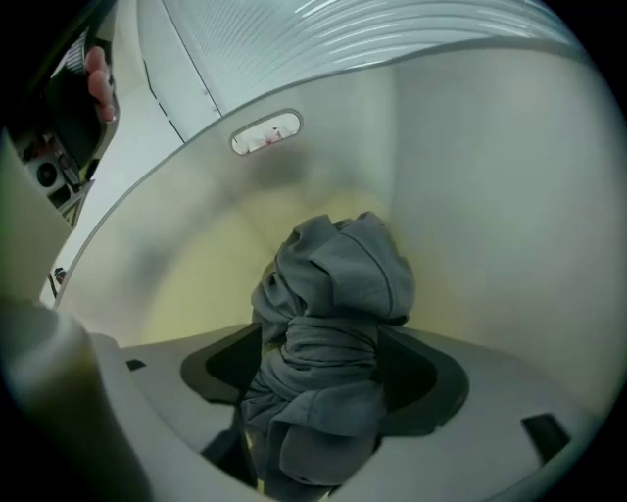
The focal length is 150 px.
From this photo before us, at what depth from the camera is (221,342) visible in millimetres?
53

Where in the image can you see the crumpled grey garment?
[333,295]
